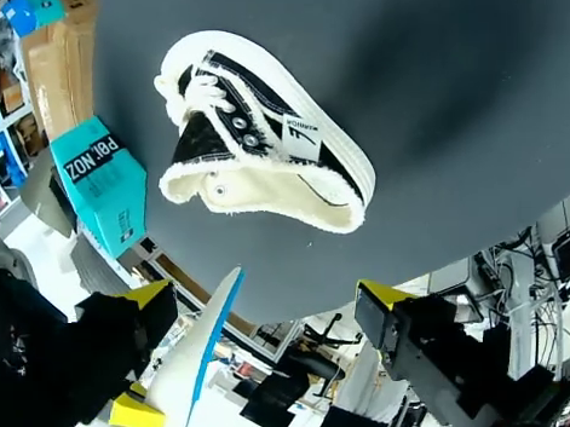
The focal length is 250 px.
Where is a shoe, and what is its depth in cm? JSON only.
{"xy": [260, 146], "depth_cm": 18.1}
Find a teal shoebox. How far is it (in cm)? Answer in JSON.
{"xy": [104, 180], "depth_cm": 44.8}
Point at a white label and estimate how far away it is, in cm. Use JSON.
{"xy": [300, 132], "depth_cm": 19.8}
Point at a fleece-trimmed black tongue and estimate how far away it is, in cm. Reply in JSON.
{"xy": [201, 144], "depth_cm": 18.1}
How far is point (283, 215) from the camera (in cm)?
34.3
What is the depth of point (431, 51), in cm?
14.4
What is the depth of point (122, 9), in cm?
28.3
